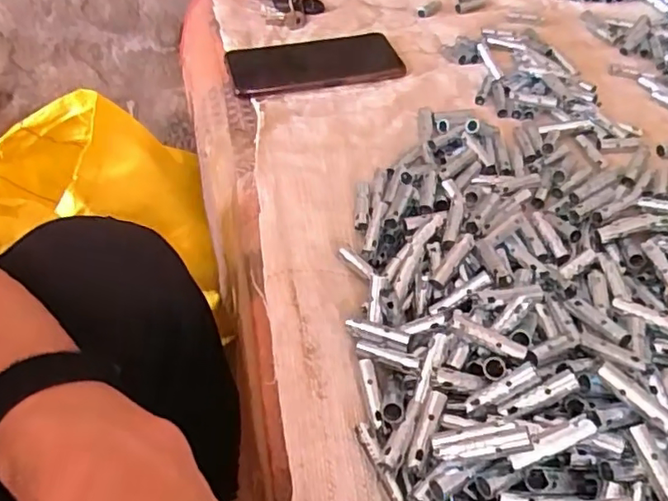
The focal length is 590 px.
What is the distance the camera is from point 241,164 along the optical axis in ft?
1.54

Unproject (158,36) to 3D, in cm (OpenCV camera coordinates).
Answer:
(-24.3, -29.7, 79.7)

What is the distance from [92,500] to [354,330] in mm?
171

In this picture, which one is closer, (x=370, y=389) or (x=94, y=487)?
(x=94, y=487)

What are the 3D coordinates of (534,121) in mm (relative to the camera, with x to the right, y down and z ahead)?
(177, -114, 508)

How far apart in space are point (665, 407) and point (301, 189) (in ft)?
0.83

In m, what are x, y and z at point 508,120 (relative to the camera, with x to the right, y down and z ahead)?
(0.154, -0.116, 0.510)

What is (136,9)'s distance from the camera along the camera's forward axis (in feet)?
2.51

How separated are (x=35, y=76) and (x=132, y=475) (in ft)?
2.43

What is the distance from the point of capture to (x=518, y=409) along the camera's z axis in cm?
29.4

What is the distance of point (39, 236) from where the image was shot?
366 mm

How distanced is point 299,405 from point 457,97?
337 millimetres

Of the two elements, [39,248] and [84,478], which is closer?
[84,478]

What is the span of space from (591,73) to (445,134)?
0.677 ft

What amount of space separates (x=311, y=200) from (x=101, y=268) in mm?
144

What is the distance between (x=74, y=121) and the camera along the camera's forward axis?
0.63 meters

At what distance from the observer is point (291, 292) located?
365 mm

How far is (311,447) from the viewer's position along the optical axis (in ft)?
1.01

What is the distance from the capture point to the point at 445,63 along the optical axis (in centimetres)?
56.7

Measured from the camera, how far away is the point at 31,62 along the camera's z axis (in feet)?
2.57

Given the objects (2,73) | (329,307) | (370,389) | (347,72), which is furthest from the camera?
(2,73)

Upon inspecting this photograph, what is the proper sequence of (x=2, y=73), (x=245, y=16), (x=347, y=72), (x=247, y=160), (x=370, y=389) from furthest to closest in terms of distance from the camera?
(x=2, y=73)
(x=245, y=16)
(x=347, y=72)
(x=247, y=160)
(x=370, y=389)

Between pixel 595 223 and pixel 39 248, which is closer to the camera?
pixel 39 248
